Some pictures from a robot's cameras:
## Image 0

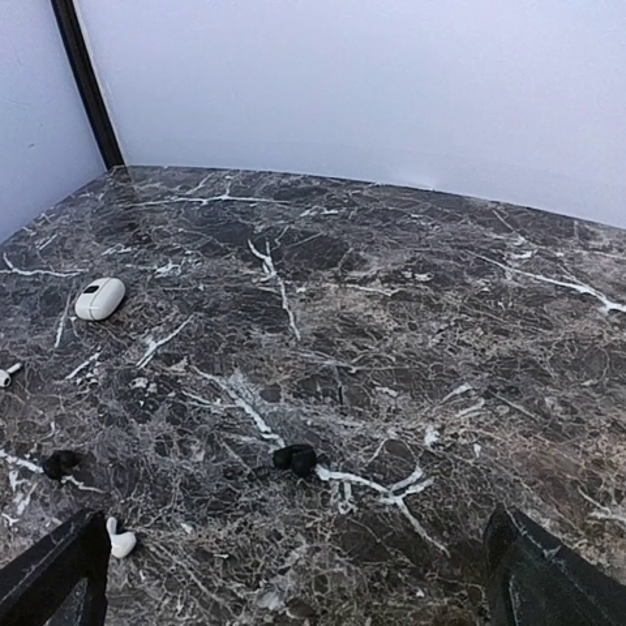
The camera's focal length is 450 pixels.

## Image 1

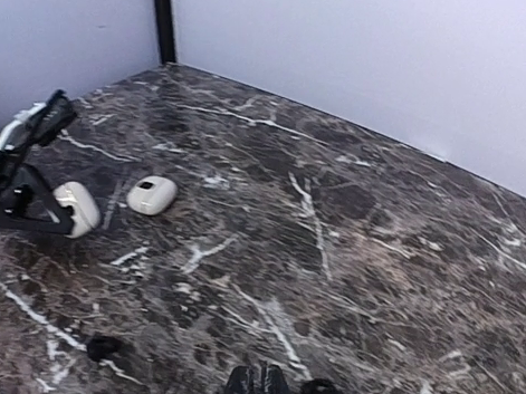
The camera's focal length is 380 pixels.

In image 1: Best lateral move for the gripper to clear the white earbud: right.
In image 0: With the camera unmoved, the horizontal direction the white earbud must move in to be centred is right.
